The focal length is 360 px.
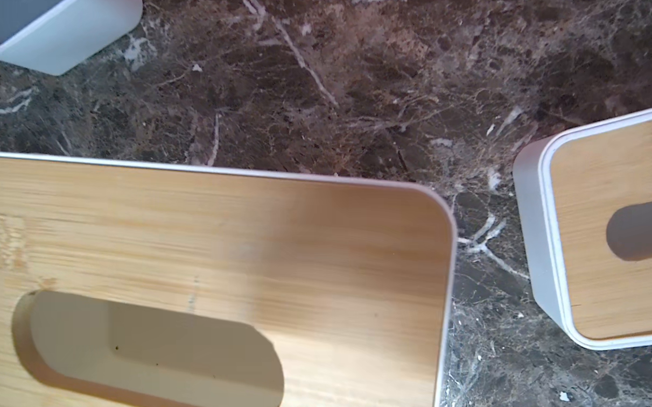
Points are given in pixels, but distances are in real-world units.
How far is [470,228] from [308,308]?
207 mm

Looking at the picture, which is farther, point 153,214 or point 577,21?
point 577,21

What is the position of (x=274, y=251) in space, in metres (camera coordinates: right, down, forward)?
(-0.016, 0.015, 0.114)

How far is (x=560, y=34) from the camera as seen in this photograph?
0.861 ft

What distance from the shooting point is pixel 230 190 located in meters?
0.116

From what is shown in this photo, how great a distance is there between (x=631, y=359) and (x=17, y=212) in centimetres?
37.8

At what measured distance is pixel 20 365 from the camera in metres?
0.142

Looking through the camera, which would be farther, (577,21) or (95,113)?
(95,113)

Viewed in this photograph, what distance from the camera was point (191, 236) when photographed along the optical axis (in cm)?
12.1

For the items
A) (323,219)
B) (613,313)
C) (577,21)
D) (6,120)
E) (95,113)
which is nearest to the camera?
(323,219)

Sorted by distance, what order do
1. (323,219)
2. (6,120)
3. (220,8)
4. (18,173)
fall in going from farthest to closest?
(6,120)
(220,8)
(18,173)
(323,219)

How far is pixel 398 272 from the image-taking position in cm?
10.5

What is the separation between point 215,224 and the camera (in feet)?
0.388

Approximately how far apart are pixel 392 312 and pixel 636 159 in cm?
19.1

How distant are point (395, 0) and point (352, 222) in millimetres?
237

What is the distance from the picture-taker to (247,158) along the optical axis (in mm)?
318

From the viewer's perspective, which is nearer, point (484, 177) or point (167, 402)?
point (167, 402)

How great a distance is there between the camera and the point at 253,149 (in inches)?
12.47

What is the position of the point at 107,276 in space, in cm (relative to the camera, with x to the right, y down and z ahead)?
(-7.9, 2.5, 13.0)

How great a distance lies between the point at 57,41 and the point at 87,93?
51mm

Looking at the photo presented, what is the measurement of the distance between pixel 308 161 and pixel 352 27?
103 millimetres

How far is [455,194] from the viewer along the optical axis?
0.283 metres

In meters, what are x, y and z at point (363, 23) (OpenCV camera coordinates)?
(0.029, -0.130, 0.292)
